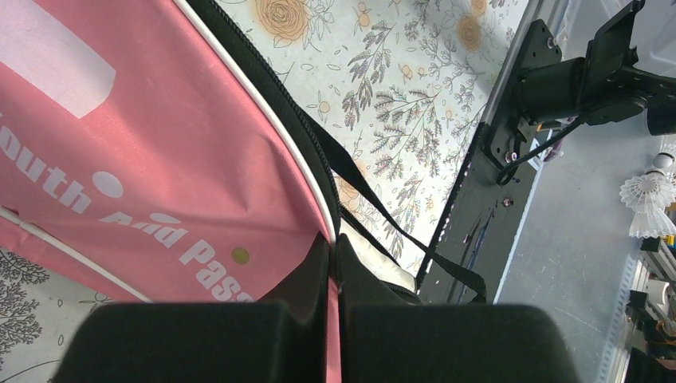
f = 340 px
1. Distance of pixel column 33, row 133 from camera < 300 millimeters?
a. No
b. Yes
b. Yes
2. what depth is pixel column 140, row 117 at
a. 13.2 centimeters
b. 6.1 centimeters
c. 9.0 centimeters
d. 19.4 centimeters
a. 13.2 centimeters
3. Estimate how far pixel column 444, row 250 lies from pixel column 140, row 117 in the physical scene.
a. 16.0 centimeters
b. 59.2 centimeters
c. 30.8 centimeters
c. 30.8 centimeters
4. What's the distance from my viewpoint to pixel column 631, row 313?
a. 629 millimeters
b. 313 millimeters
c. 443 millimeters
a. 629 millimeters
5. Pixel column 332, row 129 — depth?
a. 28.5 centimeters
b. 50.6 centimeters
a. 28.5 centimeters
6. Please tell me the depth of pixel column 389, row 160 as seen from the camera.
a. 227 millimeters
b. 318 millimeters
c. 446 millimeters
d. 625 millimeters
b. 318 millimeters
